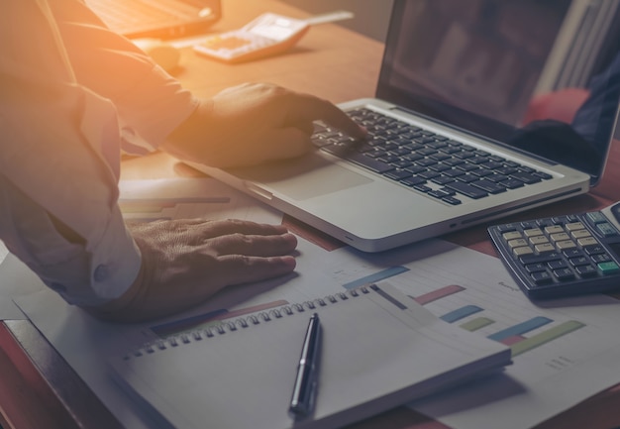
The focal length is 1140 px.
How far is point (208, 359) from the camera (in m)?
0.838
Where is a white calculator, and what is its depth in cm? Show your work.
Position in the image: (255, 39)
Edge pixels: (196, 52), (309, 25)
Size in the image = √((309 − 196)² + (52 − 25)²) = 116 px
Actual size ≈ 16.7 cm
Depth = focal length × actual size ÷ size in the image = 1140 × 16.7 ÷ 116 = 164.1 cm
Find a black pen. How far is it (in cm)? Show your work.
Position in the image: (307, 371)
Edge pixels: (299, 416), (316, 313)
Size in the image = √((316 − 299)² + (416 − 313)²) = 104 px
Actual size ≈ 7.4 cm
Depth = focal length × actual size ÷ size in the image = 1140 × 7.4 ÷ 104 = 81.1 cm
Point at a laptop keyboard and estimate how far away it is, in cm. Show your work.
Position in the image: (425, 160)
Edge pixels: (316, 130), (548, 179)
Size in the image = √((548 − 316)² + (179 − 130)²) = 237 px
Actual size ≈ 23.9 cm
Depth = focal length × actual size ÷ size in the image = 1140 × 23.9 ÷ 237 = 115.0 cm
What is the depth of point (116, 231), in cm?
91.1
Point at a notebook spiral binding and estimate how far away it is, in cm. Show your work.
Position in the image: (246, 321)
Edge pixels: (125, 355), (378, 287)
Size in the image = √((378 − 125)² + (355 − 287)²) = 262 px
Actual size ≈ 20.0 cm
Depth = focal length × actual size ÷ size in the image = 1140 × 20.0 ÷ 262 = 87.0 cm
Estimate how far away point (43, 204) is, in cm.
86.6
